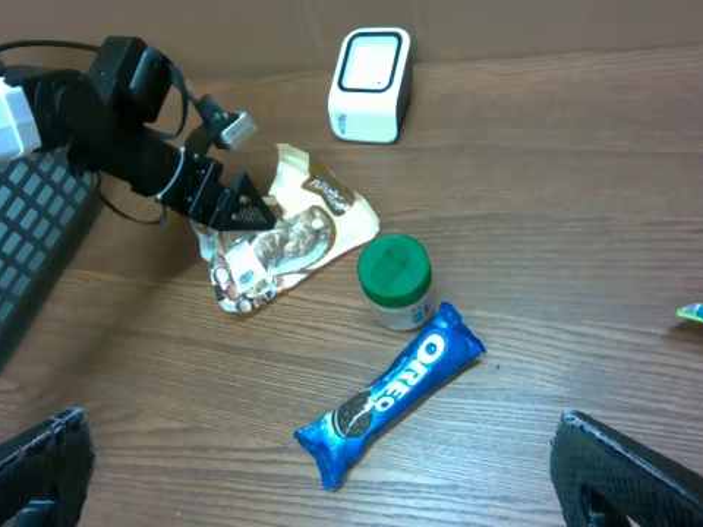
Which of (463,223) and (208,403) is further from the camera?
(463,223)

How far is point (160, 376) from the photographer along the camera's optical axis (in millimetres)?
523

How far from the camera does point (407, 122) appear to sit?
2.065 ft

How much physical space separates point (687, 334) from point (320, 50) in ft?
1.894

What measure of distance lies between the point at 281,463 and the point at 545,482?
231 mm

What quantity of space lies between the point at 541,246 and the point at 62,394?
56.7cm

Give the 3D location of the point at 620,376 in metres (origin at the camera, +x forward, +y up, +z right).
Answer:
(0.426, -0.098, 0.232)

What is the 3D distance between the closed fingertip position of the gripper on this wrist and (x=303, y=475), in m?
0.384

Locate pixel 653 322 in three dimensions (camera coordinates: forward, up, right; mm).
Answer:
(442, -53, 271)

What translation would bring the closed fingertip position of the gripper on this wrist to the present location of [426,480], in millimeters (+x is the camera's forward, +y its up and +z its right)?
(322, -154, 71)

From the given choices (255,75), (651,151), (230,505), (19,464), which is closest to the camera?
(19,464)

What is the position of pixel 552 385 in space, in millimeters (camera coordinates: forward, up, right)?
(434, -109, 178)

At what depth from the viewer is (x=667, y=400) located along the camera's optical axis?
41.0 cm

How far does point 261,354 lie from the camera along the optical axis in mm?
510

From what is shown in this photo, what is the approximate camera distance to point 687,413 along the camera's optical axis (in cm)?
40.2

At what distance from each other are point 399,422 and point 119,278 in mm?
408

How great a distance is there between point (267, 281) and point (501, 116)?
0.353m

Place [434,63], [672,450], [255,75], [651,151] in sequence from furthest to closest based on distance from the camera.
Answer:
[255,75] > [434,63] > [651,151] > [672,450]

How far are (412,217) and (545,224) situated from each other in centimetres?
14.1

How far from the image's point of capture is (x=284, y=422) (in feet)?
1.536

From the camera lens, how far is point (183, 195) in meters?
0.483

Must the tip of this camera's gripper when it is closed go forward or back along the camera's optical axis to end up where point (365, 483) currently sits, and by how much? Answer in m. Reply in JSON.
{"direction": "forward", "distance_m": 0.331}

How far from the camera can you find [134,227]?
0.648 meters

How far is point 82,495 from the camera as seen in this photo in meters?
0.088

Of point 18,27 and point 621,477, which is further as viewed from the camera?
point 18,27

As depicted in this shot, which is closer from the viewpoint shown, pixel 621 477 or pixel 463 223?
pixel 621 477

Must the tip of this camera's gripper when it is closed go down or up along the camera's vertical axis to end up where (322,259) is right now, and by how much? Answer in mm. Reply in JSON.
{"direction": "up", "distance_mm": 39}
